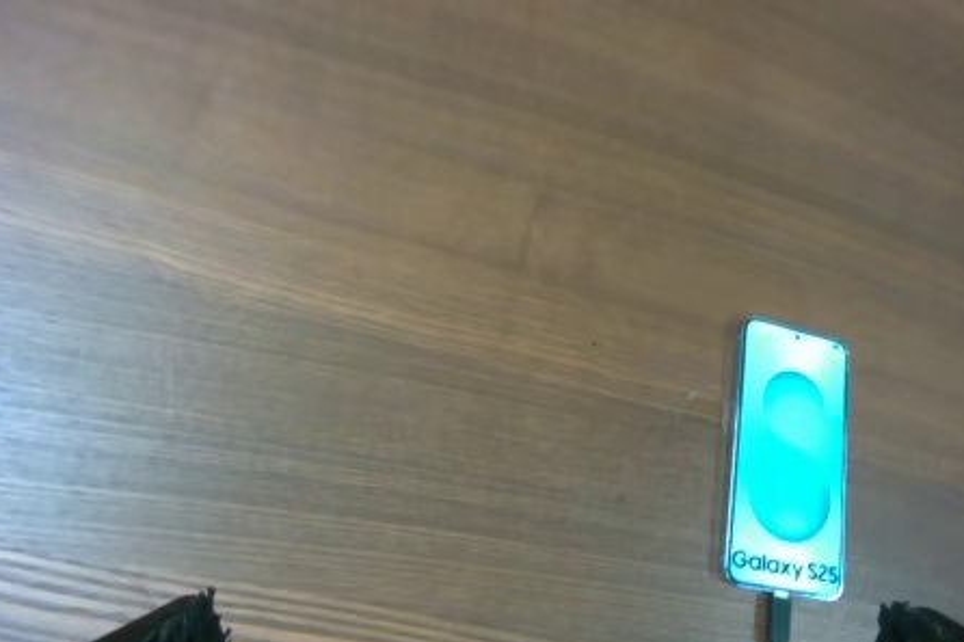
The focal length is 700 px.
What size is the phone along its longest edge in m? Digits only. 0.144
Tell me the distance between the camera and the phone. Give it in m. Digits only. 0.375
